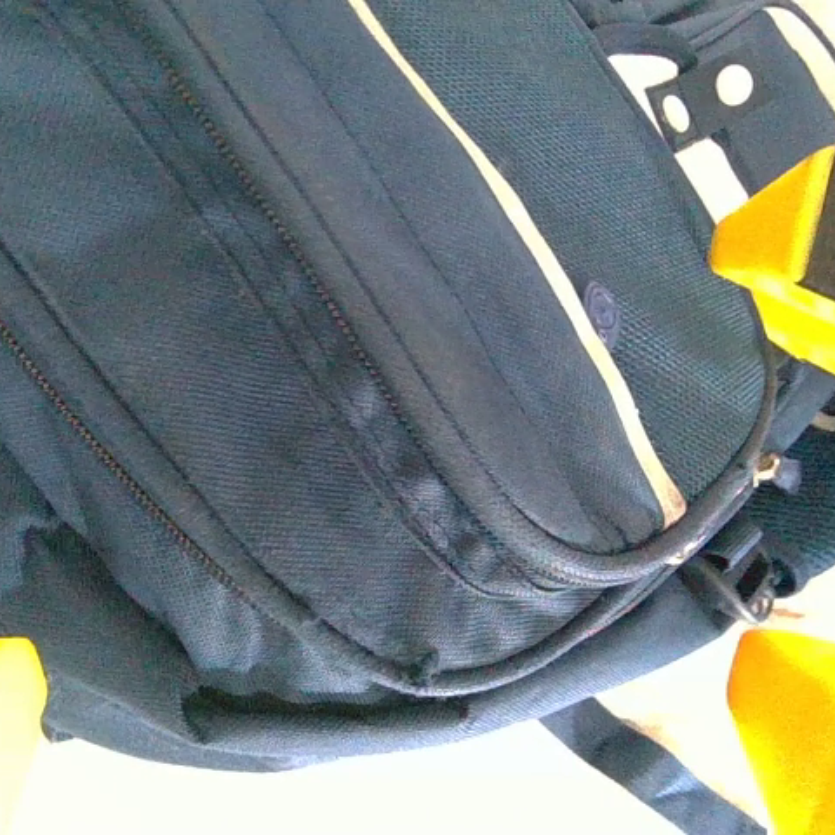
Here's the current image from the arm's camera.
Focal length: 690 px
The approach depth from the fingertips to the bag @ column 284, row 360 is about 4.8 centimeters.
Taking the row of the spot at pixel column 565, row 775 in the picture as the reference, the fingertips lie above it.
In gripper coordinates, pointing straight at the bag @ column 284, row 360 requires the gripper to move up.
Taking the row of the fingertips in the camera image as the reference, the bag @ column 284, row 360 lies above it.
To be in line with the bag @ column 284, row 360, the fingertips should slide 1.8 centimeters to the left.
